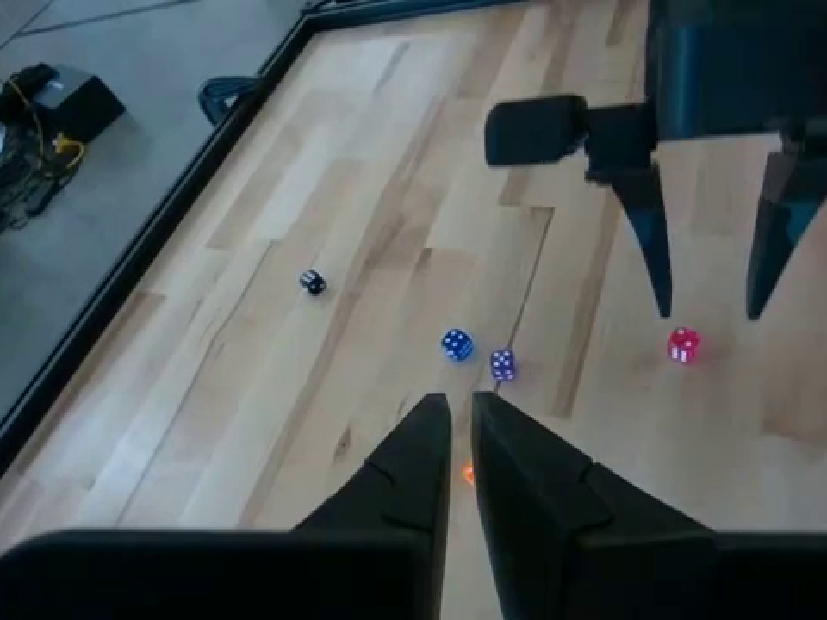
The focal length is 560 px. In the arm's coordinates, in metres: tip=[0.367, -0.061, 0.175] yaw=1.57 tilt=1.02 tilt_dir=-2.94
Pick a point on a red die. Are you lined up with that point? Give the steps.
Red die: pixel (686, 345)
Where the gripper would land if lowered vertically: (565, 592)
Offset right in the image ≈ 0.081 m
Offset up in the image ≈ 0.112 m
Image right, in the arm's axes = (cos(yaw), sin(yaw)) = (cos(1.57), sin(1.57)) = (0.001, 1.000)
Image up, in the arm's axes = (-sin(yaw), cos(yaw)) = (-1.000, 0.001)
Move = offset right * image right + offset up * image up = 0.081 * (0.001, 1.000) + 0.112 * (-1.000, 0.001) = (-0.112, 0.081) m
New position = tip + move = (0.367, -0.061) + (-0.112, 0.081) = (0.255, 0.020) m
Length of the move = sqrt((-0.112)^2 + 0.081^2) = 0.138 m
Lined up (within 0.02 m)? 0.138 >= 0.02, so no
